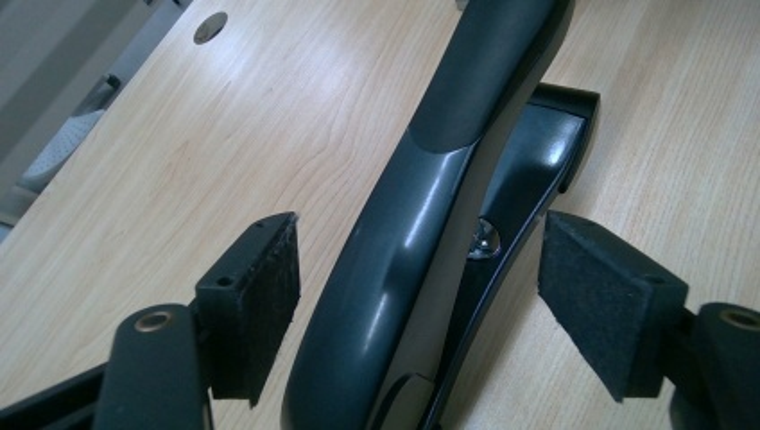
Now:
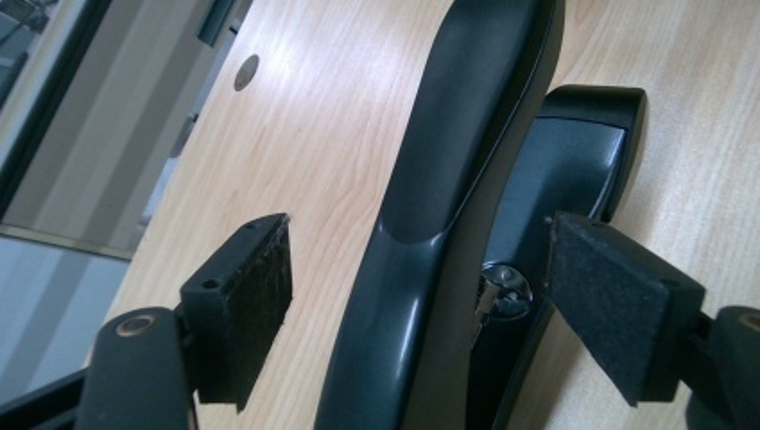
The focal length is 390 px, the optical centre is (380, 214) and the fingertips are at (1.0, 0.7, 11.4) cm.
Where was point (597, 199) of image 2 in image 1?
[557, 174]
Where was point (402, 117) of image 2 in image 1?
[384, 90]
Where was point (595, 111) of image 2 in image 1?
[563, 103]
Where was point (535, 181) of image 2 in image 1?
[510, 154]
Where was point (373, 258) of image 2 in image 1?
[397, 168]
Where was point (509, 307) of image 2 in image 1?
[477, 254]
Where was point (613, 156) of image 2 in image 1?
[574, 139]
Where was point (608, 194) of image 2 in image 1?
[566, 170]
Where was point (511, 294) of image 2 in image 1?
[481, 243]
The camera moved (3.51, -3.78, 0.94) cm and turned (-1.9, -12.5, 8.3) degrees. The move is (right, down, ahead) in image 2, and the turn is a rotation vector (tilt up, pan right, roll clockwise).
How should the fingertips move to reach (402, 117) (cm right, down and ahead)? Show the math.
Same point in image 1: (384, 90)
Lens distortion: small
Corrected for the turn = (384, 90) rotated by (1.9, 12.5, -8.3) degrees = (451, 67)
Disparity in y = 67 - 117 = -50 px
Pixels from centre = 67 - 214 = -147 px
Depth = (focal length * move down - pixels from centre * move ahead) / disparity = (390 * (-3.78) - (-147) * 0.94) / (-50) = (-1474.2 - (-138.18)) / (-50) = -1336.02 / (-50) = 26.7 cm
Right of the camera = (x - centre x) * depth / focal length = (402 - 380) * 26.7 / 390 = 1.5 cm
Down from the camera = (y - centre y) * depth / focal length = (117 - 214) * 26.7 / 390 = -6.6 cm
From the fingertips = (right, down, depth) - fingertips = (1.5, -6.6, 26.7) - (1.0, 0.7, 11.4) = (0.5, -7.3, 15.3) cm
Would closing now pinch that exact spot? no
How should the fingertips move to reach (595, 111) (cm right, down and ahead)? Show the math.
Same point in image 1: (563, 103)
Lens distortion: small
Corrected for the turn = (563, 103) rotated by (1.9, 12.5, -8.3) degrees = (660, 36)
Disparity in y = 36 - 111 = -75 px
Pixels from centre = 36 - 214 = -178 px
Depth = (focal length * move down - pixels from centre * move ahead) / disparity = (390 * (-3.78) - (-178) * 0.94) / (-75) = (-1474.2 - (-167.32)) / (-75) = -1306.88 / (-75) = 17.4 cm
Right of the camera = (x - centre x) * depth / focal length = (595 - 380) * 17.4 / 390 = 9.6 cm
Down from the camera = (y - centre y) * depth / focal length = (111 - 214) * 17.4 / 390 = -4.6 cm
From the fingertips = (right, down, depth) - fingertips = (9.6, -4.6, 17.4) - (1.0, 0.7, 11.4) = (8.6, -5.3, 6.0) cm
Would closing now pinch that exact spot? no
